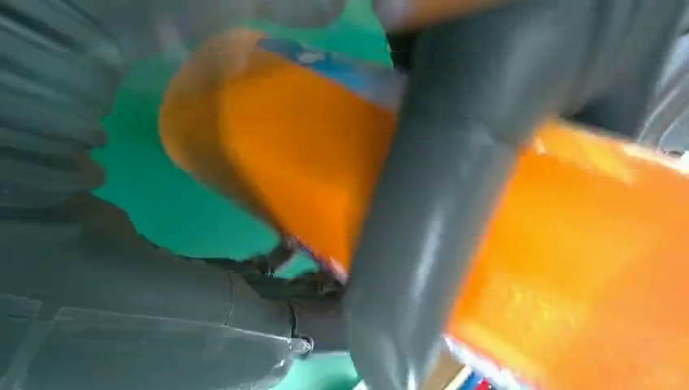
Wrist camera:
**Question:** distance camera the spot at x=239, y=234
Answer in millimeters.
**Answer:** 284 millimeters

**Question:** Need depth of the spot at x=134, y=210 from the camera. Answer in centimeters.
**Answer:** 21.5 centimeters

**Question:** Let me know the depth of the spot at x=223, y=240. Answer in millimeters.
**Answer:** 277 millimeters

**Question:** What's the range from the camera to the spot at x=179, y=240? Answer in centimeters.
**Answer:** 25.0 centimeters

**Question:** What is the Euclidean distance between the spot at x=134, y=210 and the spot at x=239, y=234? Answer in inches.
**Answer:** 3.3 inches

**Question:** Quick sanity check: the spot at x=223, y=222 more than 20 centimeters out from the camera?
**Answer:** yes

